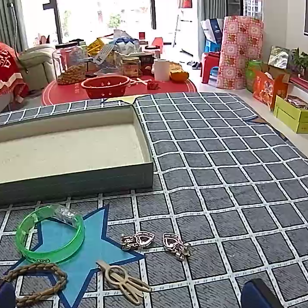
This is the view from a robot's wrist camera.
Given the beige hair clip at pixel 124,278 and the spot at pixel 174,12, the farther one from the lens is the spot at pixel 174,12.
Looking through the camera, the spot at pixel 12,11 is about 2737 millimetres away.
The beige hair clip at pixel 124,278 lies at a distance from the box at pixel 51,187 of about 150 millimetres.
Looking at the spot at pixel 224,108 and the box at pixel 51,187, what sits nearer the lens is the box at pixel 51,187.
The spot at pixel 262,132 has a depth from the camera of 472 millimetres.
The distance from the spot at pixel 12,11 to the spot at pixel 174,12 is 2877 millimetres.
